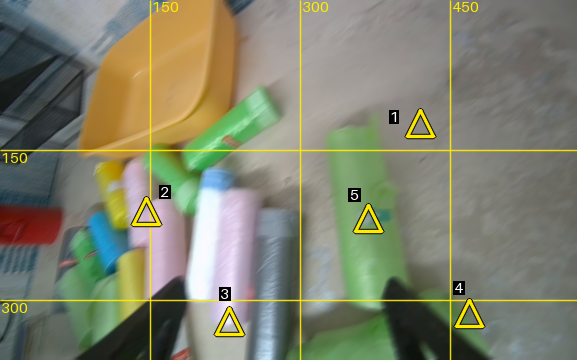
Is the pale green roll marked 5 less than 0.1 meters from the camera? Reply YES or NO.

NO

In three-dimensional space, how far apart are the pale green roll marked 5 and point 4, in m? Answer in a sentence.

The Euclidean distance from the pale green roll marked 5 to point 4 measures 0.103 meters.

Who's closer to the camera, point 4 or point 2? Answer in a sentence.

Of point 4 and point 2, the shallower in depth is point 4.

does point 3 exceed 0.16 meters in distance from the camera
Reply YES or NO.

YES

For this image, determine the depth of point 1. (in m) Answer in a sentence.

The scene depth at point 1 is 0.204 meters.

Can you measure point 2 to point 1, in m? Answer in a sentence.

The 3D distance between point 2 and point 1 comes to 0.386 meters.

